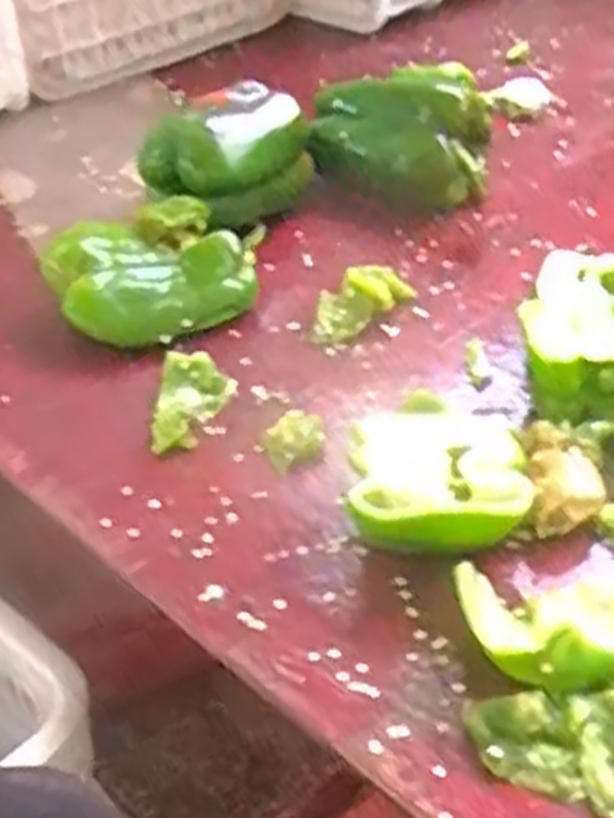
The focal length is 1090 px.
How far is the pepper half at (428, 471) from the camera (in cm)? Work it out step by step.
Endpoints: (344, 498), (535, 496)
Real size ~ 9.3 cm
Size in the image = sqrt((535 - 344)**2 + (498 - 496)**2) = 191 px
Depth = focal length * real size / size in the image = 1090 * 9.3 / 191 = 53.1 cm
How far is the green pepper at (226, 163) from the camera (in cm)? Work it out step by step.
Endpoints: (136, 161), (313, 162)
Real size ~ 12.9 cm
Size in the image = sqrt((313 - 136)**2 + (162 - 161)**2) = 177 px
Depth = focal length * real size / size in the image = 1090 * 12.9 / 177 = 79.4 cm
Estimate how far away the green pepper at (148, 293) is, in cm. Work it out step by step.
Endpoints: (46, 281), (258, 281)
Real size ~ 13.8 cm
Size in the image = 258 - 46 = 212 px
Depth = focal length * real size / size in the image = 1090 * 13.8 / 212 = 71.0 cm
